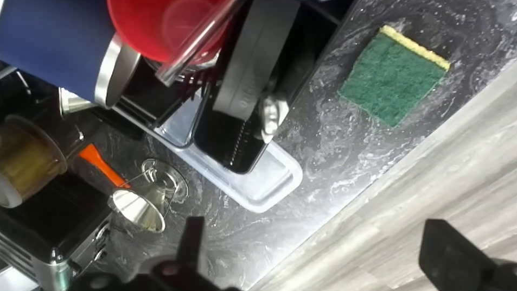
How wide is the green sponge seen at column 397, row 71, so I know how far to open the claw? In centimetres, please. Roughly is fine.
=> 7 cm
What distance is there between the red cup seen at column 157, row 12 and the green sponge seen at column 397, row 71? In centimetres, please. Roughly is fine.
=> 22 cm
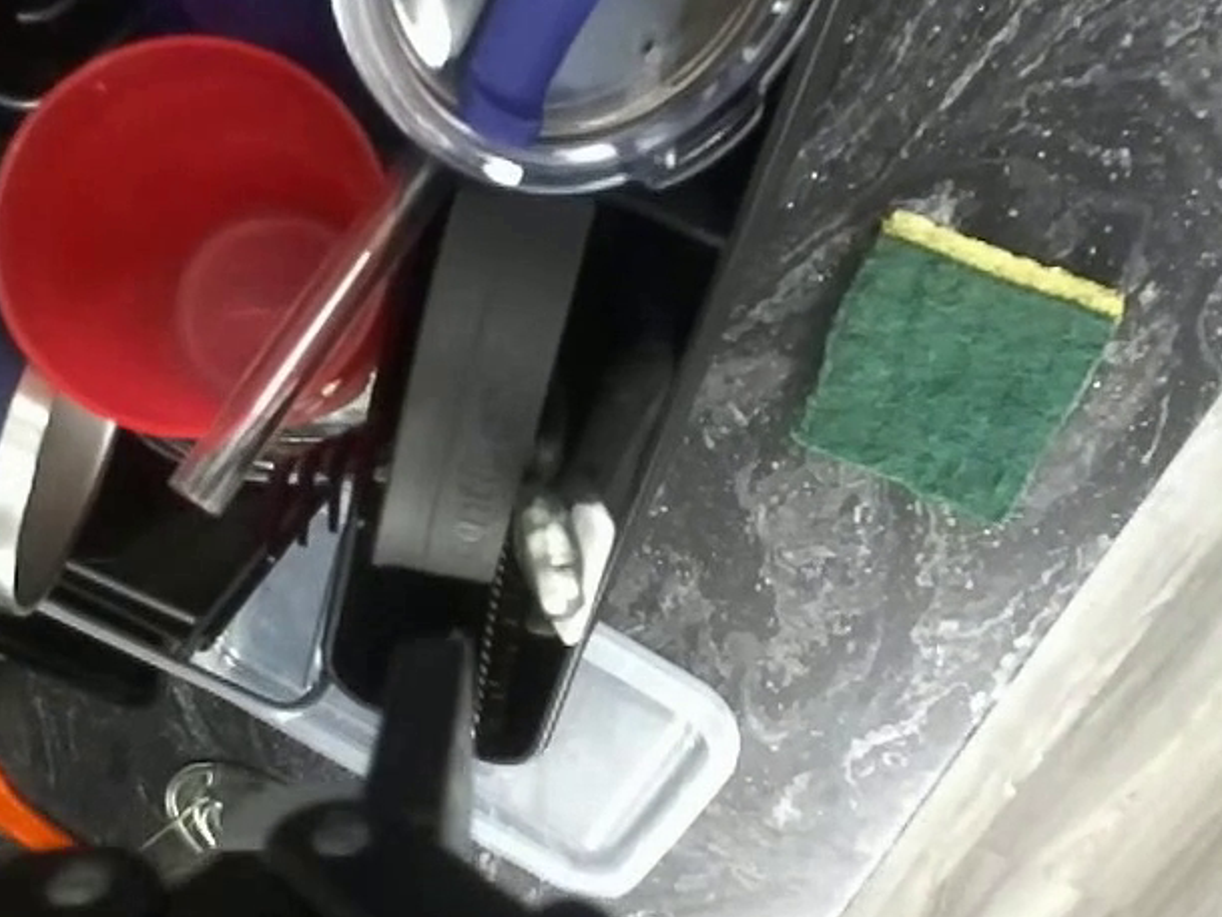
What distance is there between the red cup seen at column 193, row 171 and the green sponge seen at column 970, row 336? In centimetres, please. Roughly is fine.
=> 22 cm
